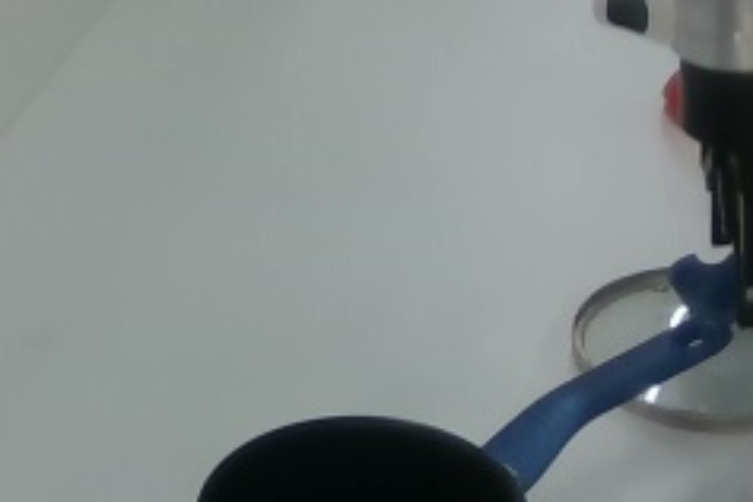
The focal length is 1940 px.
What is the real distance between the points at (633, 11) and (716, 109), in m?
0.074
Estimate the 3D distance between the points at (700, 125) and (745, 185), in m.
0.043
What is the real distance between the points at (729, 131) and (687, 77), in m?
0.039
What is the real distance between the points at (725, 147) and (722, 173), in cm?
3.1
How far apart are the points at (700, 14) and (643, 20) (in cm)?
5.1
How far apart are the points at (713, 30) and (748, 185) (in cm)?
10.0
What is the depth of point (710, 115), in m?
1.101
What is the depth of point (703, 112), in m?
1.104
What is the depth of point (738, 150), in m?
1.104
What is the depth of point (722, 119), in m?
1.096
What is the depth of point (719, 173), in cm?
113.4
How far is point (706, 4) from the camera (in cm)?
105.5
